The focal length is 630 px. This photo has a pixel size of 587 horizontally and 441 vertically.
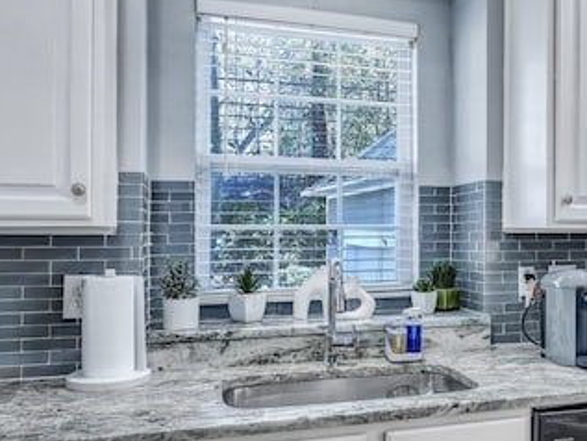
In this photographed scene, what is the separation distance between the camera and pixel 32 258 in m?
2.02

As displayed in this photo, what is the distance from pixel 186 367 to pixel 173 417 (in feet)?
1.67

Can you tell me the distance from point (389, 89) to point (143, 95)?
99 cm

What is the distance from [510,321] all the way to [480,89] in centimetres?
89

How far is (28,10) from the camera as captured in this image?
1.76 metres

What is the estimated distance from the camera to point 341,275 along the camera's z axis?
2.12m

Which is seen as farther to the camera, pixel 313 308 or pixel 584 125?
pixel 313 308

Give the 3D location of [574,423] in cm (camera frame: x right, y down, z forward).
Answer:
(78, 56, 164)

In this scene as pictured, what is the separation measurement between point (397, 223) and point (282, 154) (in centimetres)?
54

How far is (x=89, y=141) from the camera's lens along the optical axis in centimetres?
180

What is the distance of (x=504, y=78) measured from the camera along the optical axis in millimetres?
2272

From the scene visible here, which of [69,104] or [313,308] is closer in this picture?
[69,104]

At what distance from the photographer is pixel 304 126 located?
2534 mm

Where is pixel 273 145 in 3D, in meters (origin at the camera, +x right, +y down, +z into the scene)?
(-0.07, -0.29, 2.51)

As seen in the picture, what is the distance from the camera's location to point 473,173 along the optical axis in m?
2.39

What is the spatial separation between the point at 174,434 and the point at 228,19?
5.11 feet

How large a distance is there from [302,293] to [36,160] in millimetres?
940

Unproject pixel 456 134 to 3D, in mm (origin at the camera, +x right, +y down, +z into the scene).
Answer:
(674, -357, 2541)

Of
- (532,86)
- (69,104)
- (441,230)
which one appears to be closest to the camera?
(69,104)

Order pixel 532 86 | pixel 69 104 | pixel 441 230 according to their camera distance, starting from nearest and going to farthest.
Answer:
pixel 69 104, pixel 532 86, pixel 441 230

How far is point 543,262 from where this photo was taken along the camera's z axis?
2320 mm

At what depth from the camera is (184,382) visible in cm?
194
